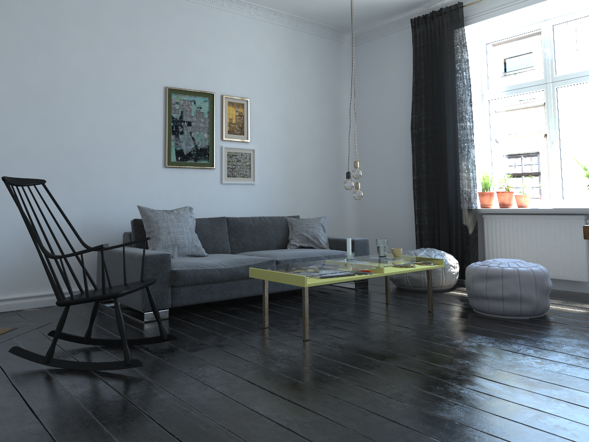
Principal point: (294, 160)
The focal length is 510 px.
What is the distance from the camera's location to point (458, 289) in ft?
16.0

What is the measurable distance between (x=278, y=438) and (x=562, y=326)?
95.4 inches

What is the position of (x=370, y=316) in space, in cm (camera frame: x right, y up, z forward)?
(56, -115, 375)

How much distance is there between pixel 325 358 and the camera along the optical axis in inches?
107

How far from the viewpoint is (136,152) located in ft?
15.9

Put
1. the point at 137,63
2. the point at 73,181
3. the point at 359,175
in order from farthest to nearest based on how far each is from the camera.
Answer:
the point at 137,63 → the point at 73,181 → the point at 359,175

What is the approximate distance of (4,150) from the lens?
13.6ft

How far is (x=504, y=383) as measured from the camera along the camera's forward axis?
2318 mm

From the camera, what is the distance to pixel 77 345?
3.06 meters

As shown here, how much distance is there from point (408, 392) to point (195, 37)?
4194mm

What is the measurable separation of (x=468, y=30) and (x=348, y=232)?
284cm

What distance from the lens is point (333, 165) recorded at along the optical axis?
6472 millimetres

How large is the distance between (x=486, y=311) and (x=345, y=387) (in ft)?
6.12

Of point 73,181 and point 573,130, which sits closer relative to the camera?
point 73,181

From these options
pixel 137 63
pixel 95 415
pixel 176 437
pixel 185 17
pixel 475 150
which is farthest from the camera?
pixel 475 150

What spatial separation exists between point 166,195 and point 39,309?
148cm

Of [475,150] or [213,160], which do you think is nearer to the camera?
[213,160]

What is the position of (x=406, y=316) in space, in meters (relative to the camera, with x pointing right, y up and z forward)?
(0.83, -1.15, 3.74)

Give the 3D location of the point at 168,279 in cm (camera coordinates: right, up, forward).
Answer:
(-93, -88, 374)

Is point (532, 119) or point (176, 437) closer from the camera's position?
point (176, 437)

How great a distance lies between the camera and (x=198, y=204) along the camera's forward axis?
5.23m

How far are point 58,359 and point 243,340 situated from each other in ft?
3.39

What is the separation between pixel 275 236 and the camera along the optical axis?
207 inches
